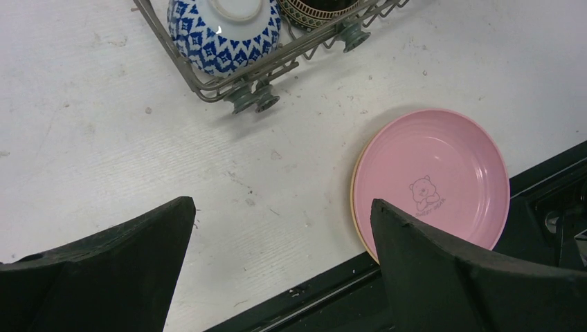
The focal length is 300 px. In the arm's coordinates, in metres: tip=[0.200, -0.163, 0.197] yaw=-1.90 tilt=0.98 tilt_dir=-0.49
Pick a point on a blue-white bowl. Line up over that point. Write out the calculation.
Blue-white bowl: pixel (223, 30)
Going straight down, the gripper lands at: (249, 197)
Offset right in the image ≈ -0.031 m
Offset up in the image ≈ 0.151 m
Image right, in the arm's axes = (cos(yaw), sin(yaw)) = (cos(-1.90), sin(-1.90)) = (-0.323, -0.946)
Image up, in the arm's axes = (-sin(yaw), cos(yaw)) = (0.946, -0.323)
Move = offset right · image right + offset up · image up = -0.031 · (-0.323, -0.946) + 0.151 · (0.946, -0.323) = (0.153, -0.019) m
Goal = tip + move = (0.200, -0.163) + (0.153, -0.019) = (0.353, -0.182) m
Length of the move = √(0.153² + (-0.019)²) = 0.154 m
Already lined up (within 0.02 m)? 0.154 ≥ 0.02, so no
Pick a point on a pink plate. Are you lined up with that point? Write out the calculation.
Pink plate: pixel (430, 166)
Going straight down, the gripper lands at: (249, 197)
Offset right in the image ≈ 0.221 m
Offset up in the image ≈ 0.039 m
Image right, in the arm's axes = (cos(yaw), sin(yaw)) = (cos(-1.90), sin(-1.90)) = (-0.323, -0.946)
Image up, in the arm's axes = (-sin(yaw), cos(yaw)) = (0.946, -0.323)
Move = offset right · image right + offset up · image up = 0.221 · (-0.323, -0.946) + 0.039 · (0.946, -0.323) = (-0.034, -0.222) m
Goal = tip + move = (0.200, -0.163) + (-0.034, -0.222) = (0.166, -0.385) m
Length of the move = √((-0.034)² + (-0.222)²) = 0.225 m
Lined up (within 0.02 m)? 0.225 ≥ 0.02, so no
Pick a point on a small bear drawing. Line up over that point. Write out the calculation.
Small bear drawing: pixel (422, 188)
Going straight down, the gripper lands at: (249, 197)
Offset right in the image ≈ 0.210 m
Offset up in the image ≈ 0.011 m
Image right, in the arm's axes = (cos(yaw), sin(yaw)) = (cos(-1.90), sin(-1.90)) = (-0.323, -0.946)
Image up, in the arm's axes = (-sin(yaw), cos(yaw)) = (0.946, -0.323)
Move = offset right · image right + offset up · image up = 0.210 · (-0.323, -0.946) + 0.011 · (0.946, -0.323) = (-0.057, -0.202) m
Goal = tip + move = (0.200, -0.163) + (-0.057, -0.202) = (0.143, -0.365) m
Length of the move = √((-0.057)² + (-0.202)²) = 0.210 m
Already lined up (within 0.02 m)? 0.210 ≥ 0.02, so no
